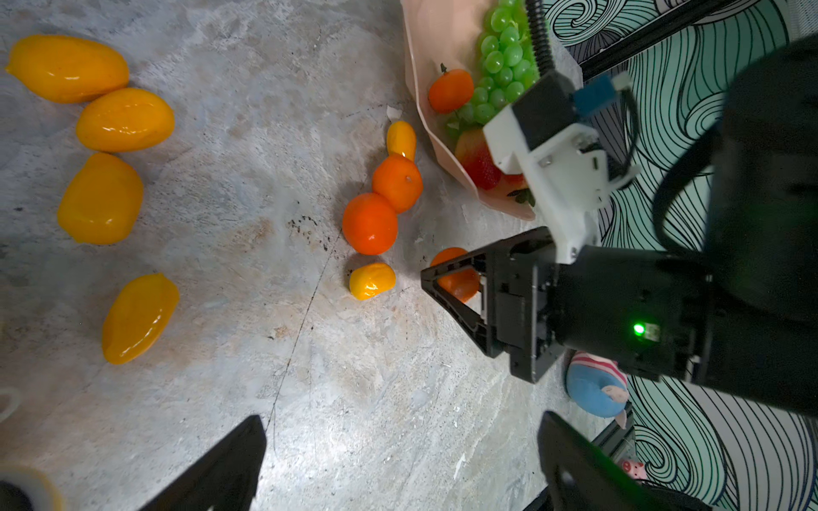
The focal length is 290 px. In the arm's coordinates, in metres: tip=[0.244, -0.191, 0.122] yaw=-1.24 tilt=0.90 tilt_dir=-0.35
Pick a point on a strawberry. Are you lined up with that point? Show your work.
Strawberry: at (473, 155)
Where the gripper would land if lowered straight down: (285, 376)
Offset right in the image ≈ 0.146 m
Offset up in the image ≈ 0.176 m
Image right, in the arm's axes = (cos(yaw), sin(yaw)) = (cos(-1.24), sin(-1.24)) = (0.325, -0.946)
Image up, in the arm's axes = (-sin(yaw), cos(yaw)) = (0.946, 0.325)
Move = offset right × image right + offset up × image up = 0.146 × (0.325, -0.946) + 0.176 × (0.946, 0.325) = (0.214, -0.081) m
Target = tip + move = (0.244, -0.191) + (0.214, -0.081) = (0.458, -0.272) m
Length of the move = √(0.214² + (-0.081)²) = 0.229 m
Lined up (within 0.02 m)? 0.229 ≥ 0.02, so no
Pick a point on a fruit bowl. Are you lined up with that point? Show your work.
Fruit bowl: at (441, 24)
Where the gripper would land if lowered straight down: (285, 376)
Offset right in the image ≈ 0.122 m
Offset up in the image ≈ 0.308 m
Image right, in the arm's axes = (cos(yaw), sin(yaw)) = (cos(-1.24), sin(-1.24)) = (0.325, -0.946)
Image up, in the arm's axes = (-sin(yaw), cos(yaw)) = (0.946, 0.325)
Move = offset right × image right + offset up × image up = 0.122 × (0.325, -0.946) + 0.308 × (0.946, 0.325) = (0.331, -0.015) m
Target = tip + move = (0.244, -0.191) + (0.331, -0.015) = (0.575, -0.206) m
Length of the move = √(0.331² + (-0.015)²) = 0.331 m
Lined up (within 0.02 m)? 0.331 ≥ 0.02, so no
